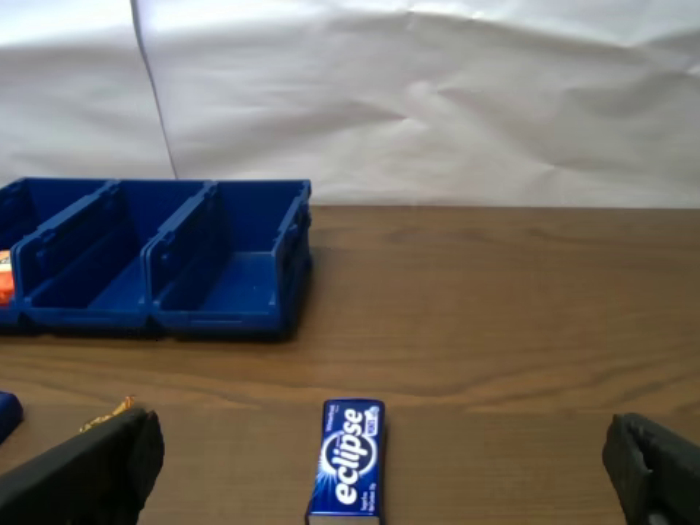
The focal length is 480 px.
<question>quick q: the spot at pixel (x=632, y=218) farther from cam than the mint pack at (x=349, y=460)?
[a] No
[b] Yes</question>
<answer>b</answer>
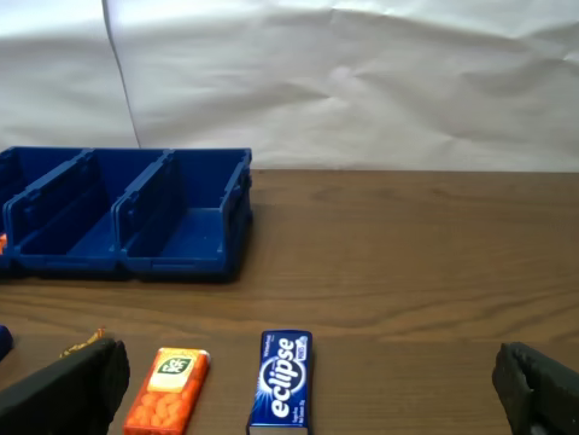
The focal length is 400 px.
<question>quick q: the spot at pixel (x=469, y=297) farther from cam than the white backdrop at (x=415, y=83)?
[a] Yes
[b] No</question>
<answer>b</answer>
